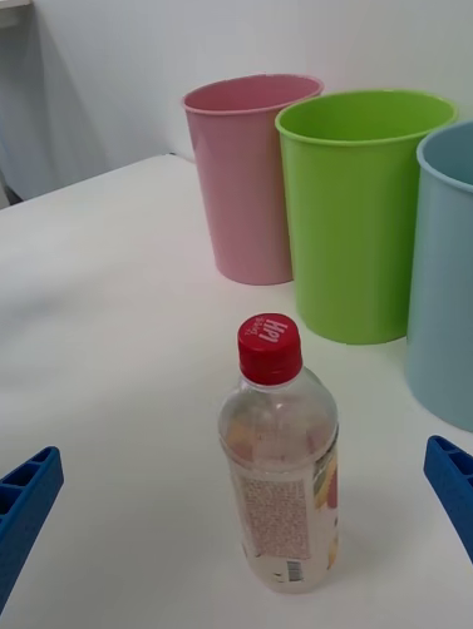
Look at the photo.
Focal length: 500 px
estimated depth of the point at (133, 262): 72.8 centimetres
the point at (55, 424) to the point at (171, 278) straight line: 26.5 centimetres
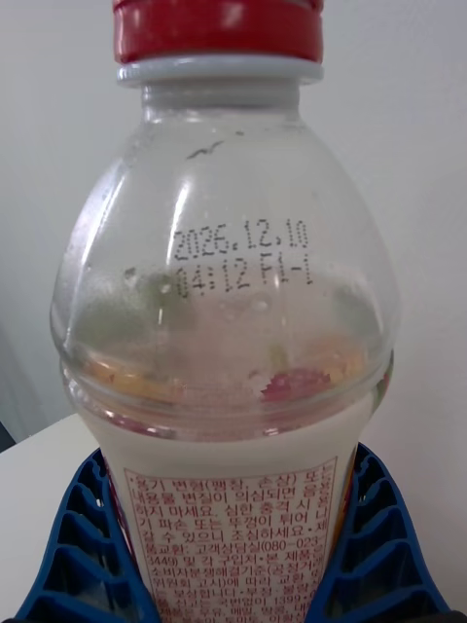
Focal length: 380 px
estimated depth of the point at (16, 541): 45.7 centimetres
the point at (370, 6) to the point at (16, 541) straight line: 61.0 centimetres
